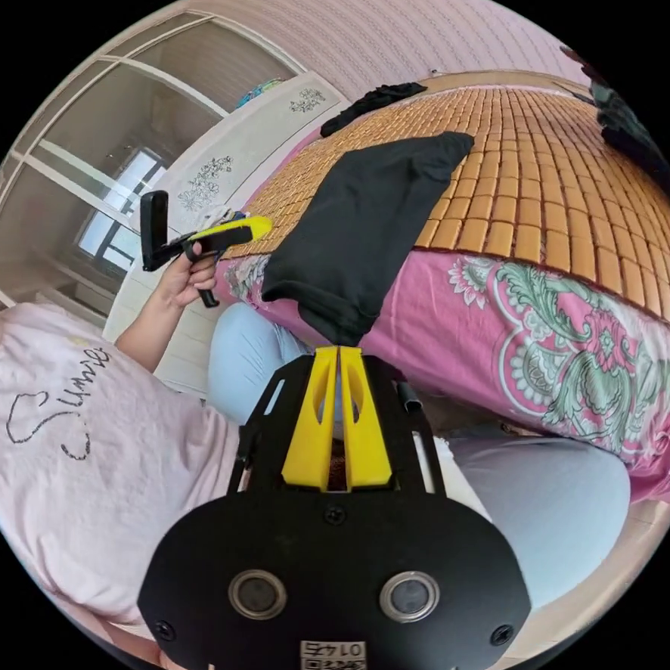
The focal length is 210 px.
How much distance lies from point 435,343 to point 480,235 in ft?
0.394

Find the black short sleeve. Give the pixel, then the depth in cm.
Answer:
(373, 212), 26.4 cm

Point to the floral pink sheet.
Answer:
(576, 334)

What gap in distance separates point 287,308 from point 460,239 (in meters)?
0.316

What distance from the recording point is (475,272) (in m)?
0.168

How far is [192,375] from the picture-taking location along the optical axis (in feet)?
4.704

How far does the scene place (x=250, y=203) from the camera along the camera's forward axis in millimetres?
1081

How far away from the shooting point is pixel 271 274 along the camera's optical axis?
0.367m

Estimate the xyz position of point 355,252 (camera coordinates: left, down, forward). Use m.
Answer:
(-0.024, -0.100, 0.251)

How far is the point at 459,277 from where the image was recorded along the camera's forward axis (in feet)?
0.587

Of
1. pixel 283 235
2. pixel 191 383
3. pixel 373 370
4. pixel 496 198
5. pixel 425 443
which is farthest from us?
pixel 191 383

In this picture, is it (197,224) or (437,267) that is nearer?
(437,267)

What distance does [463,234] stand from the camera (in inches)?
7.30

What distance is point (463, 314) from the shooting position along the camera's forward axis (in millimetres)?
170

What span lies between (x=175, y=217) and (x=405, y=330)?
4.934 feet

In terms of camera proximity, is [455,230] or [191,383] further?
[191,383]

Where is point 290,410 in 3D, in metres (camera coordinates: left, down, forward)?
(0.017, 0.029, 0.078)

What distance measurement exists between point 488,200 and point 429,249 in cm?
10.0

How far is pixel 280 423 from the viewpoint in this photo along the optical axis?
0.072 metres
